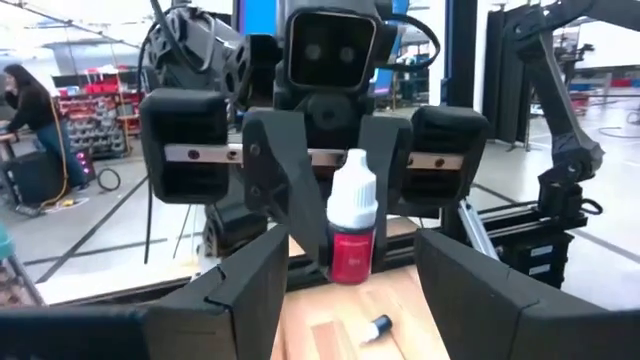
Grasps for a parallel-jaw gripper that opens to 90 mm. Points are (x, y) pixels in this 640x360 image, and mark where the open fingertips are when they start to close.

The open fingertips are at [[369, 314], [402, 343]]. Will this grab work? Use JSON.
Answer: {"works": true}

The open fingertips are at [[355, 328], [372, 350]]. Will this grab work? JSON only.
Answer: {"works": false, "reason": "slips"}

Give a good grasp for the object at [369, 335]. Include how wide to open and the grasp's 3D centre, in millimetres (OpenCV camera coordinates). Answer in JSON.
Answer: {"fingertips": [[367, 317], [391, 348]], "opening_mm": 58, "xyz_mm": [71, 188, 409]}

